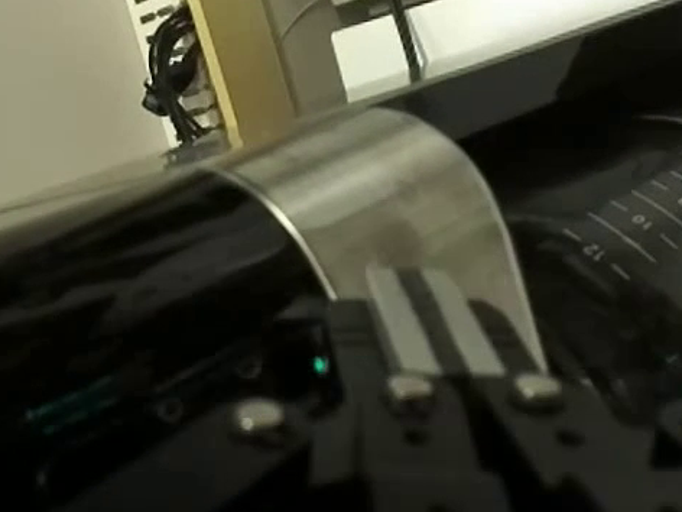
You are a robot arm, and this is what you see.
[request] Which is farther from the spot the photo was taken from, pixel x=10, y=5 or pixel x=178, y=201?
[reply] pixel x=10, y=5
[request] Straight-line distance, pixel x=465, y=2 to pixel x=421, y=386?
[reply] around 38.8 centimeters
[request] Determine the distance from pixel x=178, y=201 to pixel x=318, y=294.
[reply] around 2.8 centimeters
[request] Which sits closer to the camera, pixel x=421, y=386 or pixel x=465, y=2, in this frame?
[reply] pixel x=421, y=386
